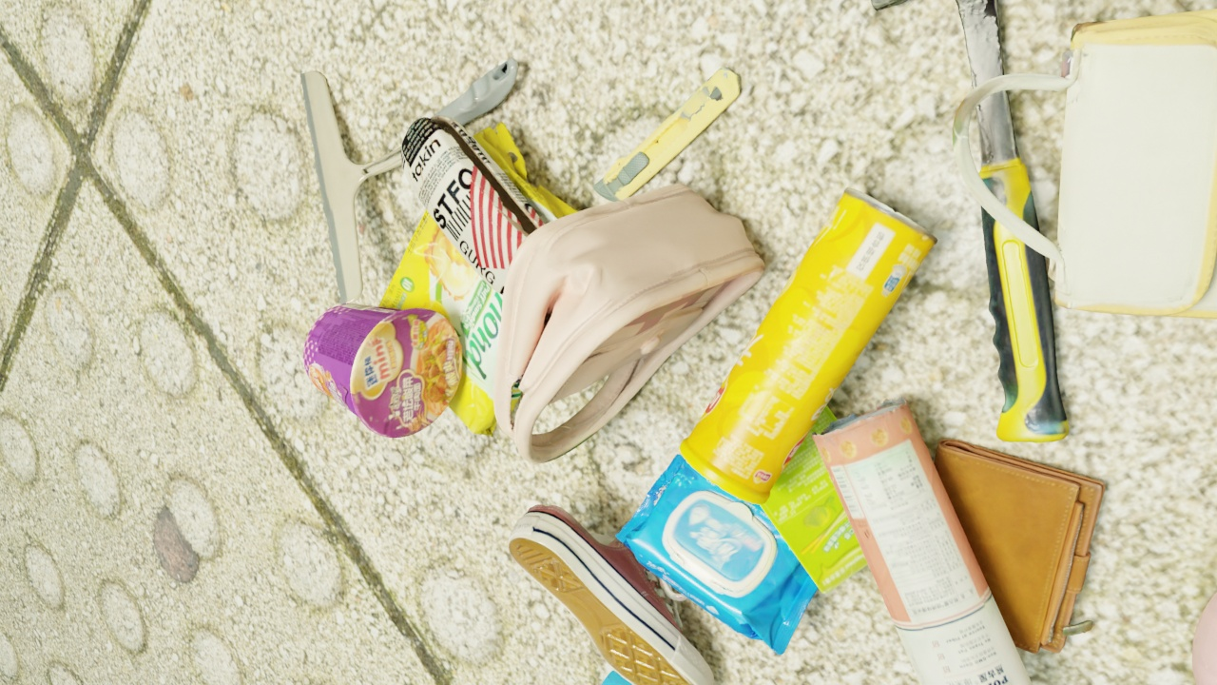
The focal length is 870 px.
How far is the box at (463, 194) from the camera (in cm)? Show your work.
Opposite edges: (409, 128), (517, 250)
True span ≈ 12.7 cm
Span in pixels = √((517 - 409)² + (250 - 128)²) = 163 px
Distance from the camera = focal length · true span / span in pixels = 870 · 12.7 / 163 = 67.8 cm
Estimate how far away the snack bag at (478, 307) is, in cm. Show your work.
Opposite edges: (503, 124), (476, 433)
True span ≈ 27.3 cm
Span in pixels = √((503 - 476)² + (433 - 124)²) = 310 px
Distance from the camera = focal length · true span / span in pixels = 870 · 27.3 / 310 = 76.6 cm
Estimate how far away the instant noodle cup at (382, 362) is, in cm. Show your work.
Opposite edges: (304, 366), (461, 366)
True span ≈ 13.5 cm
Span in pixels = 461 - 304 = 157 px
Distance from the camera = focal length · true span / span in pixels = 870 · 13.5 / 157 = 74.8 cm
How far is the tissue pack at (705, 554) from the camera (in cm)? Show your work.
Opposite edges: (646, 495), (805, 609)
True span ≈ 15.4 cm
Span in pixels = √((805 - 646)² + (609 - 495)²) = 196 px
Distance from the camera = focal length · true span / span in pixels = 870 · 15.4 / 196 = 68.4 cm
